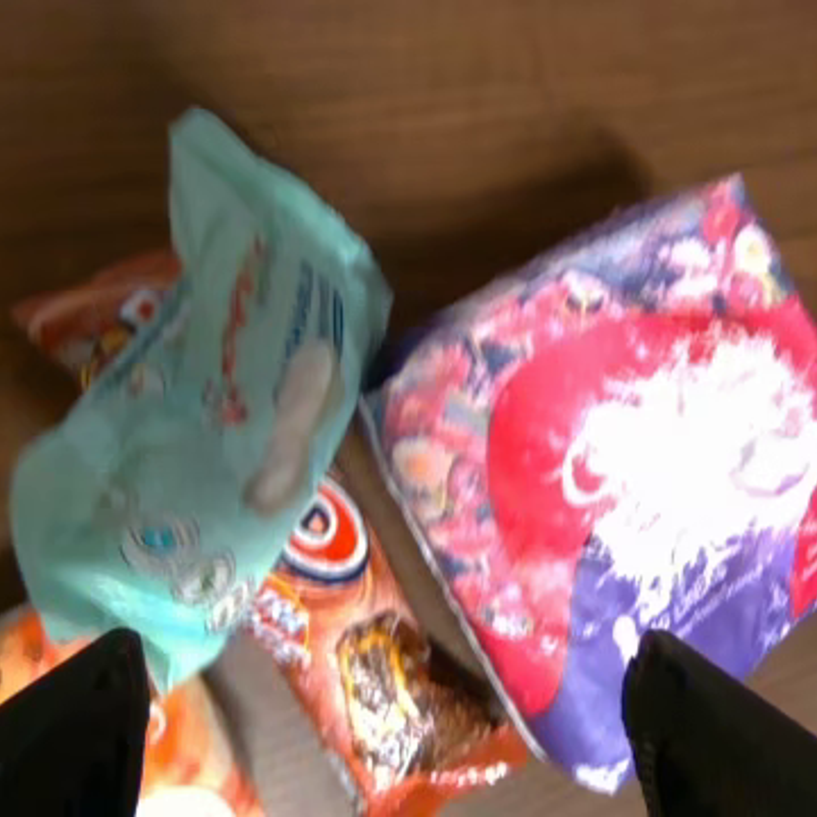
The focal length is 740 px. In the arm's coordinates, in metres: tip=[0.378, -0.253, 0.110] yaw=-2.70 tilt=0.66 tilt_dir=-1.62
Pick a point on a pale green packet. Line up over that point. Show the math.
Pale green packet: pixel (166, 484)
Spot straight below the gripper: (249, 584)
Error right in the image ≈ -0.024 m
Error up in the image ≈ 0.025 m
Image right, in the arm's axes = (cos(yaw), sin(yaw)) = (cos(-2.70), sin(-2.70)) = (-0.904, -0.427)
Image up, in the arm's axes = (-sin(yaw), cos(yaw)) = (0.427, -0.904)
Move = error right × image right + error up × image up = -0.024 × (-0.904, -0.427) + 0.025 × (0.427, -0.904) = (0.032, -0.012) m
New position = tip + move = (0.378, -0.253) + (0.032, -0.012) = (0.410, -0.265) m
Length of the move = √(0.032² + (-0.012)²) = 0.034 m
Lined up before the move (within 0.02 m)? 0.034 ≥ 0.02, so no
